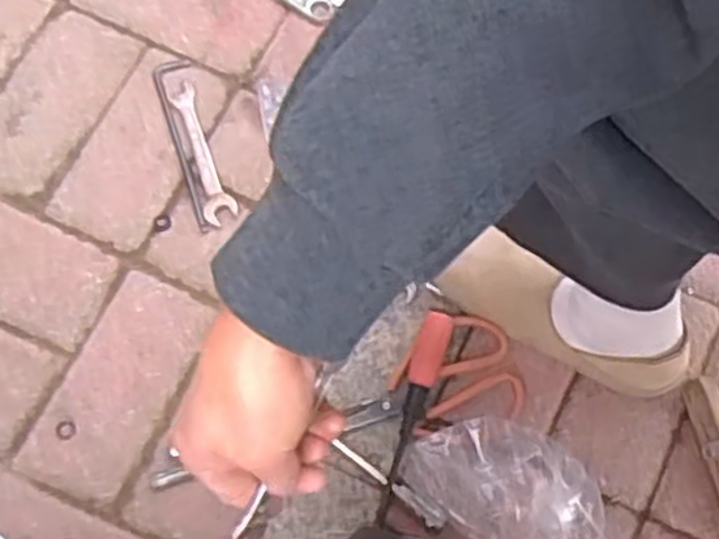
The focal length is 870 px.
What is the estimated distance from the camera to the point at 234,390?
0.353 m

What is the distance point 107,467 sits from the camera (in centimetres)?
73.2

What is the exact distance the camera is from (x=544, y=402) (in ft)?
2.392

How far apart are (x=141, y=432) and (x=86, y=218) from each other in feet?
0.664

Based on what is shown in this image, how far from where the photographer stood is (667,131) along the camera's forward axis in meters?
0.414

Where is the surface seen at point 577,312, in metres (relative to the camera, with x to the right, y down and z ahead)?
(0.170, 0.034, 0.661)

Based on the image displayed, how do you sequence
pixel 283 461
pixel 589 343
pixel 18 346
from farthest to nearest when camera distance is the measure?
pixel 18 346
pixel 589 343
pixel 283 461

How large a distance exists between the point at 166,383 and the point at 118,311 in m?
0.076

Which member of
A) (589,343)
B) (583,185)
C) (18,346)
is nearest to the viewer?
(583,185)

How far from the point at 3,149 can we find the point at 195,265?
206 millimetres

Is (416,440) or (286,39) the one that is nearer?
(416,440)

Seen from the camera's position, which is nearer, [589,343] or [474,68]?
[474,68]

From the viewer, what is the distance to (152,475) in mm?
719

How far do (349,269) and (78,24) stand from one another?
2.074 feet

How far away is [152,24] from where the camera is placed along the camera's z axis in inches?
34.44

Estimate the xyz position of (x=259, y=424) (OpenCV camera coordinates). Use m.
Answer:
(-0.040, 0.064, 0.361)

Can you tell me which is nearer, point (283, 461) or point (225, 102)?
point (283, 461)

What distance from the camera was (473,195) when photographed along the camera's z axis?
1.100 feet

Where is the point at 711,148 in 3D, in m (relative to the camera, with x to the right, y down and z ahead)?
(0.168, -0.058, 0.405)

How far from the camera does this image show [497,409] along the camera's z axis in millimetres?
728

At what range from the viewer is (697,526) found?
2.259ft

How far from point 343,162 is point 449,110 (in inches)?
1.69

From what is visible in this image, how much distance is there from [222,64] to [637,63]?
59.5cm
